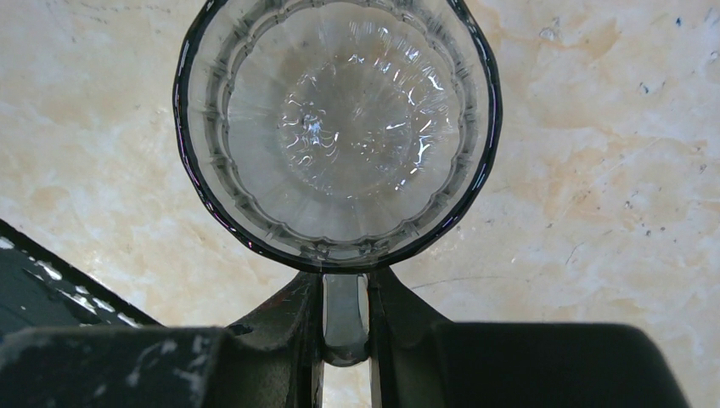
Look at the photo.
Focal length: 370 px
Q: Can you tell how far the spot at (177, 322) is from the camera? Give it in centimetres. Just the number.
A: 22.8
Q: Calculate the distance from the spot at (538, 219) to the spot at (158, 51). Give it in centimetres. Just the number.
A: 22.9
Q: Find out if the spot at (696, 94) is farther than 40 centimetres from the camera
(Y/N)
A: N
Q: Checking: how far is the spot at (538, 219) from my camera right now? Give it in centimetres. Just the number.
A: 20.4
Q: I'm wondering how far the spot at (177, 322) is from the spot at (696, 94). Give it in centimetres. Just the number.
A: 31.9
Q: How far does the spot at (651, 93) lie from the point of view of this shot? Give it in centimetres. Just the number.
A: 18.9
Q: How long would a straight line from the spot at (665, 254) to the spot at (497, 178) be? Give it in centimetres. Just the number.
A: 10.5
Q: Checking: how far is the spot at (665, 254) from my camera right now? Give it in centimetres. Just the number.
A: 20.4
